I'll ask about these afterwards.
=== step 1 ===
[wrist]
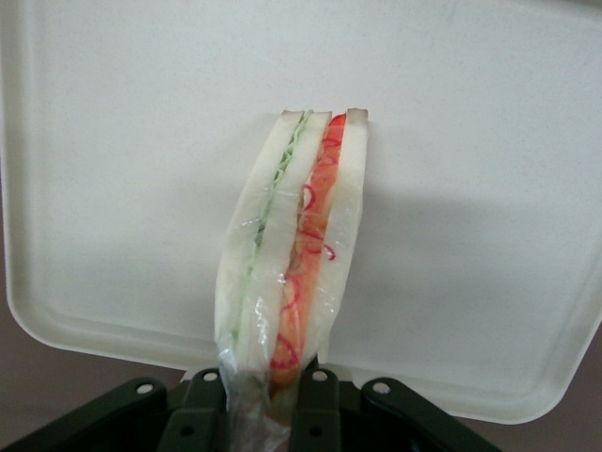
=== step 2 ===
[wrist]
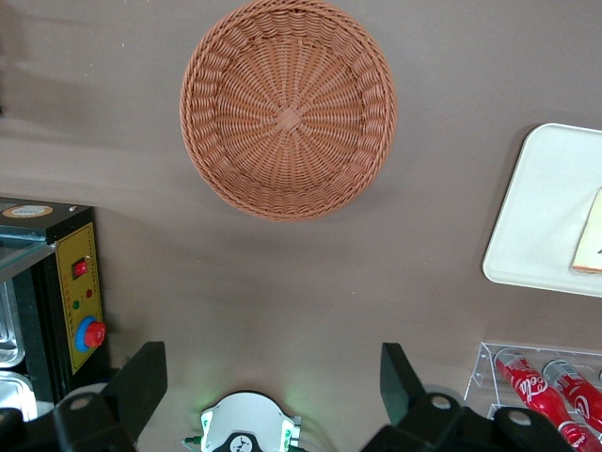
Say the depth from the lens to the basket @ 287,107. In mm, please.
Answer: roughly 528 millimetres
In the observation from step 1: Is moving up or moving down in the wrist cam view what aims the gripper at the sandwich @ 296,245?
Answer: up
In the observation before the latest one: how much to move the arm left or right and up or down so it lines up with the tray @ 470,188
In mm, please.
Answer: right by 113 millimetres, up by 67 millimetres
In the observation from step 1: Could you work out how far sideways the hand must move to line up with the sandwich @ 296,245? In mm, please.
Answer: right by 10 millimetres
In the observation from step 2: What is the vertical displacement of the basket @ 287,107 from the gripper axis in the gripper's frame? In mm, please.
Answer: up by 167 millimetres
